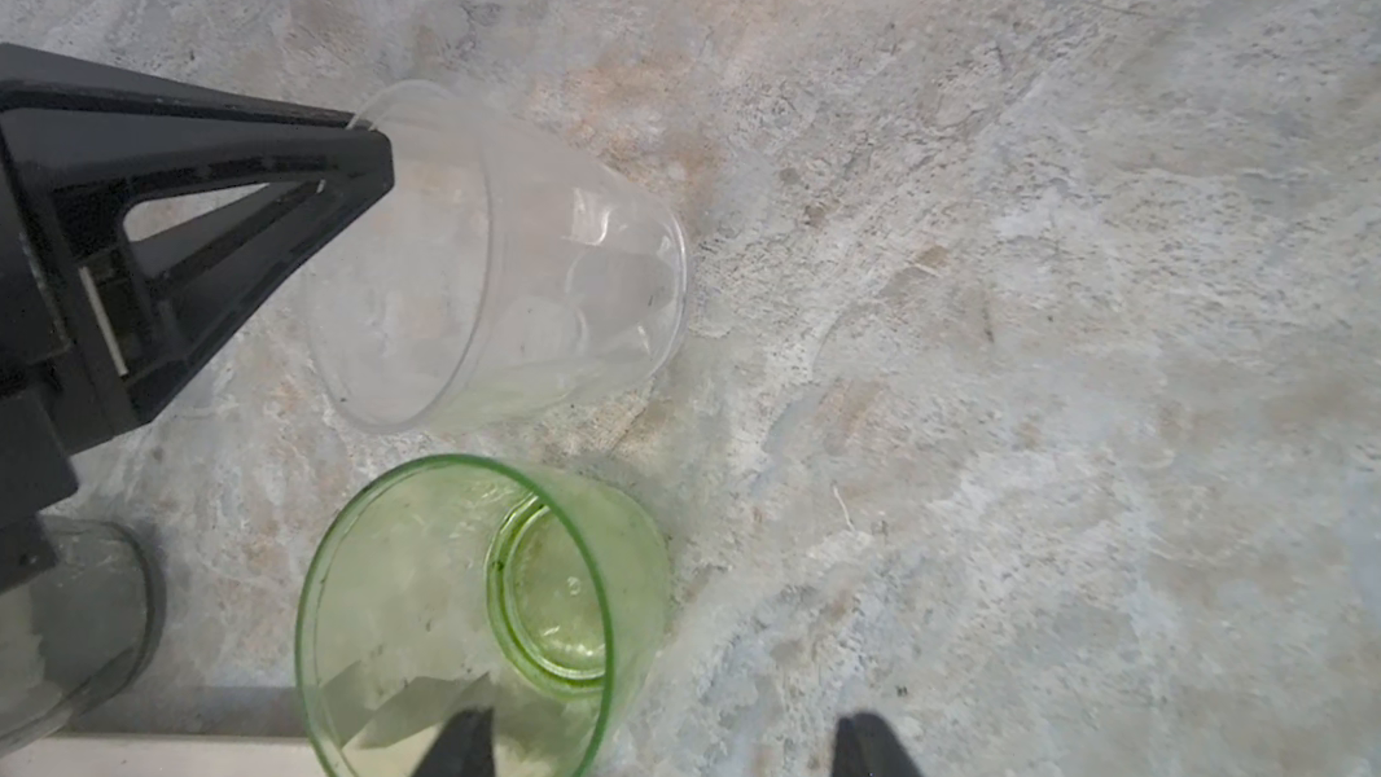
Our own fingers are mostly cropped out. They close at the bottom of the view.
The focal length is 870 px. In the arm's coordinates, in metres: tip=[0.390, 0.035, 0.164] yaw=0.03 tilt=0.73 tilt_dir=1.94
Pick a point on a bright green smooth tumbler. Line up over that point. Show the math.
Bright green smooth tumbler: at (485, 592)
Where the gripper would land: (813, 580)
Offset right in the picture ≈ -0.097 m
Offset up in the picture ≈ -0.005 m
Picture right, in the arm's axes = (cos(yaw), sin(yaw)) = (cos(0.03), sin(0.03)) = (1.000, 0.030)
Picture up, in the arm's axes = (-sin(yaw), cos(yaw)) = (-0.030, 1.000)
Move = offset right · picture right + offset up · picture up = -0.097 · (1.000, 0.030) + (-0.005) · (-0.030, 1.000) = (-0.097, -0.008) m
New position = tip + move = (0.390, 0.035) + (-0.097, -0.008) = (0.293, 0.027) m
Length of the move = √((-0.097)² + (-0.008)²) = 0.097 m
Lined up already (within 0.02 m)? 0.097 ≥ 0.02, so no
